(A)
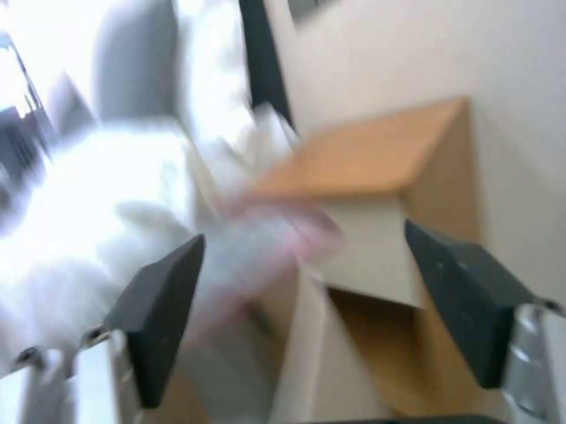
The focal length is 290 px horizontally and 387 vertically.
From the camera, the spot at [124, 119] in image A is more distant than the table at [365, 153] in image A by 18 cm.
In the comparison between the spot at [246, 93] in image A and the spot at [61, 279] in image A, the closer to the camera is the spot at [61, 279] in image A.
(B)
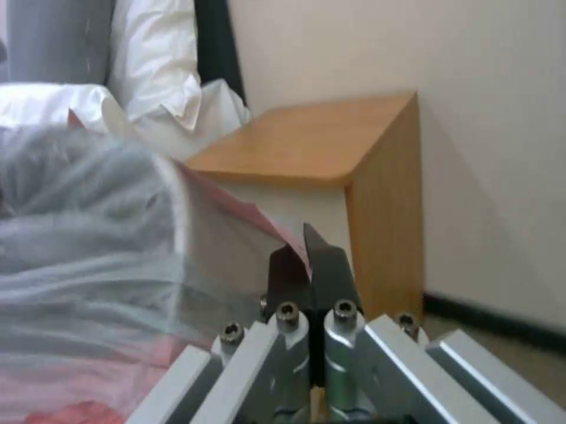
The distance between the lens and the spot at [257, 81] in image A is 86 cm.
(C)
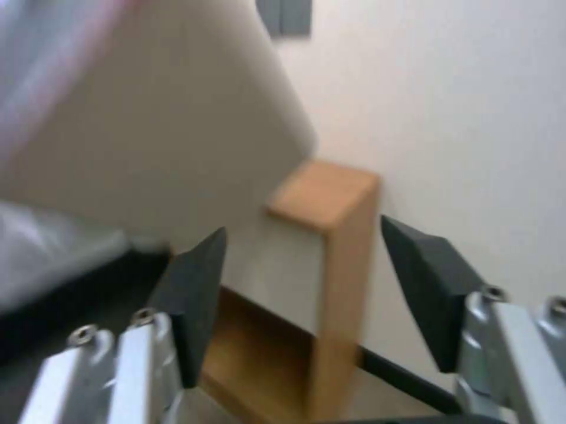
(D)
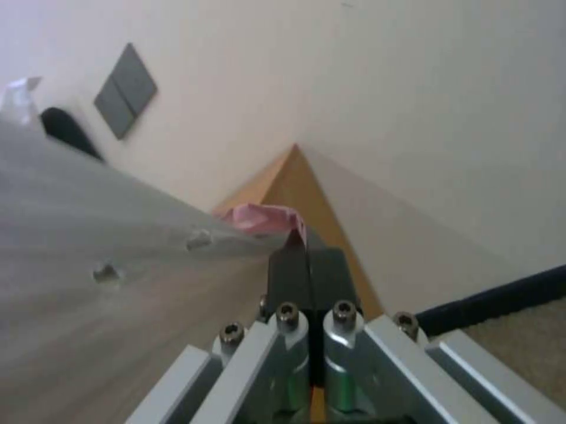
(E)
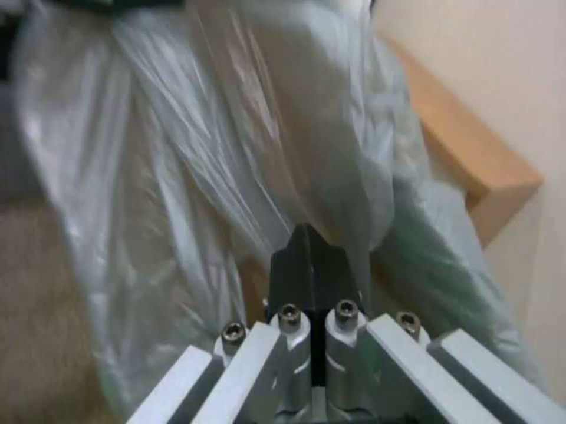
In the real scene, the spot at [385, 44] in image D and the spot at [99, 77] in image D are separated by 63 cm, point to point.
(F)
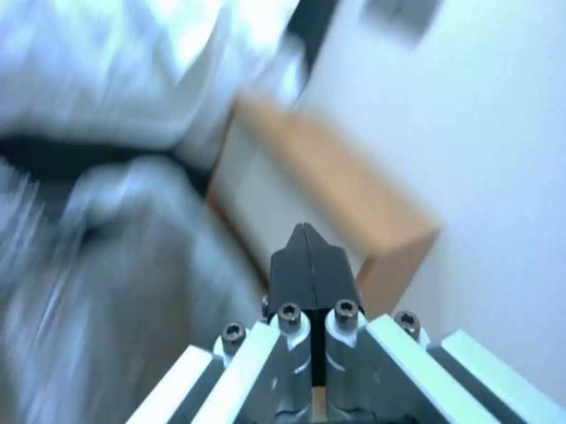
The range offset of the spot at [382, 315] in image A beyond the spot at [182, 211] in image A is 27 cm.
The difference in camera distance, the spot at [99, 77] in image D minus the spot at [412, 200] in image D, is 12 cm.
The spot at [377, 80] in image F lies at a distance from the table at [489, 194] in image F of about 33 cm.
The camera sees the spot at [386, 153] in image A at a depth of 49 cm.
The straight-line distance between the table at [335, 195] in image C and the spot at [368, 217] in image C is 12 cm.
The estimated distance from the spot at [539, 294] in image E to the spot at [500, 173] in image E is 30 cm.
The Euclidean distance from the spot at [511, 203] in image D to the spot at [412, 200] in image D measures 16 cm.
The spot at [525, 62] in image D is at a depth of 43 cm.
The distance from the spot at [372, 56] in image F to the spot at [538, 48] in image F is 33 cm.
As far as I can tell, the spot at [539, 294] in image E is 53 cm from the camera.
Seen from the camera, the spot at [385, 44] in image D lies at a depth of 47 cm.
